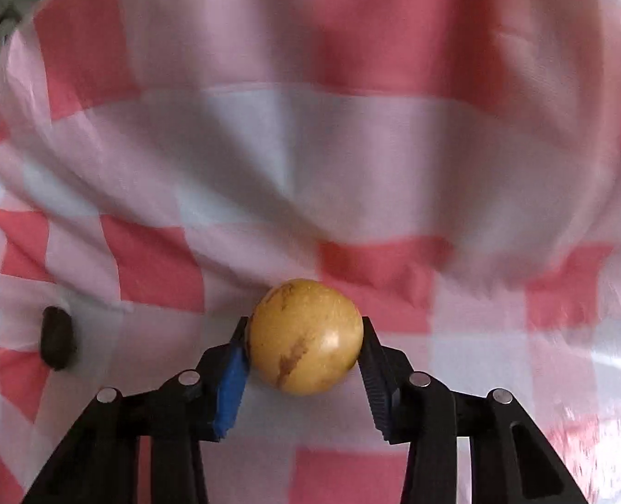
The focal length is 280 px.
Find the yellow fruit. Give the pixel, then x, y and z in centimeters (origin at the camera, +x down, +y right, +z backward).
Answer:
(307,337), at (2.8, -0.1, -9.1)

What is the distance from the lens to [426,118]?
0.214 ft

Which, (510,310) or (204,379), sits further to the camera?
(510,310)

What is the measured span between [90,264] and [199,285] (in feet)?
0.246

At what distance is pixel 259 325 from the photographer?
98mm

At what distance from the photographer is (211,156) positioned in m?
0.085

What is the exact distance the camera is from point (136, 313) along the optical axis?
5.55 inches

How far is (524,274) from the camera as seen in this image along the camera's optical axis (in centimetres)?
10.5

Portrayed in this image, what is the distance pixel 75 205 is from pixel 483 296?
217mm

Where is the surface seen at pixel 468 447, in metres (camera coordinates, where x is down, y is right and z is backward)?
(0.086, 0.071, -0.089)

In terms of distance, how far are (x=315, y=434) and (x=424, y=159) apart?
4.43 inches

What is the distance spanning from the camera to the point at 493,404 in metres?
0.061

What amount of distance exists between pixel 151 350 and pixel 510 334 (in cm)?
19.2

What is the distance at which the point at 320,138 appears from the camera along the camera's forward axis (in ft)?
0.247

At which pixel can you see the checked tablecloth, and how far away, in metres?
(349,157), 0.079 metres

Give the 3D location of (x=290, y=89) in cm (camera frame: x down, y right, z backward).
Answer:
(-4.2, -0.5, -6.4)

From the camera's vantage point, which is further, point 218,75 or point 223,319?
point 223,319

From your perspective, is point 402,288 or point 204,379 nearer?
point 204,379

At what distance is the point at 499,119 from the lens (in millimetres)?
57
